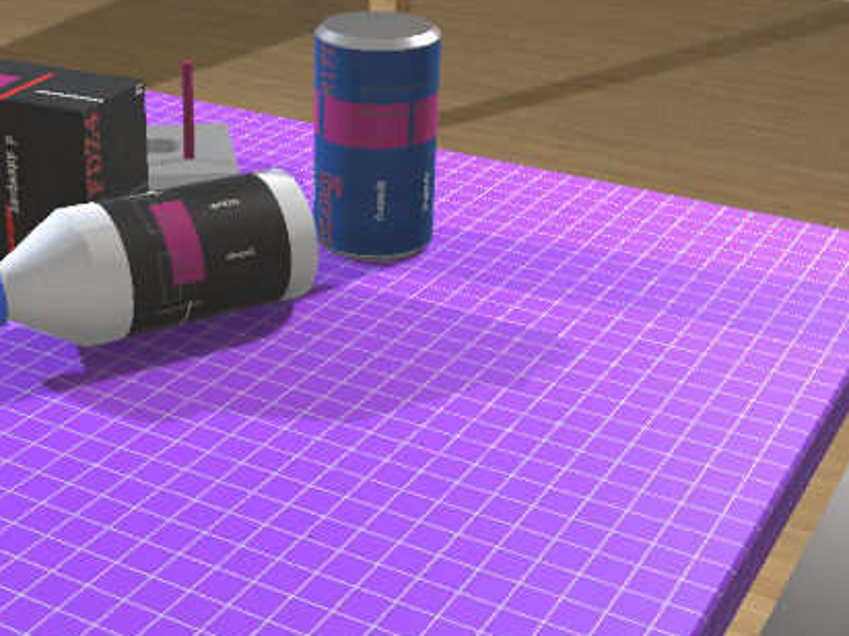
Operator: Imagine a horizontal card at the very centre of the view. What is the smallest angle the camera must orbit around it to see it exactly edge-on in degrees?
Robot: 26
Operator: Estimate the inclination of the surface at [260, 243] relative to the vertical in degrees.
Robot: 21
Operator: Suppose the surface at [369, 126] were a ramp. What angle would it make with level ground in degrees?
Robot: 90
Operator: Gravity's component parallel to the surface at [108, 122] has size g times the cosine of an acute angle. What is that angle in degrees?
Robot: 0
